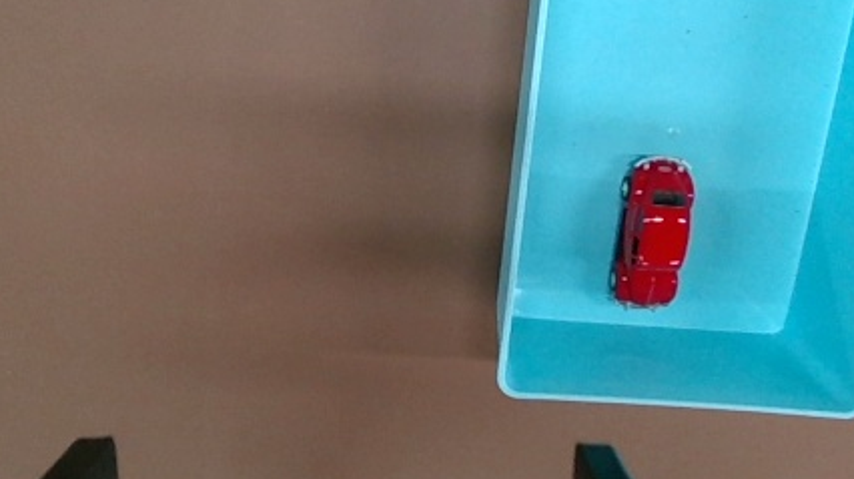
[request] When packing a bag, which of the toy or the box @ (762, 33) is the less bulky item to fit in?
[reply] the toy
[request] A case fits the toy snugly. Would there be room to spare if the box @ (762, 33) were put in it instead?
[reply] no
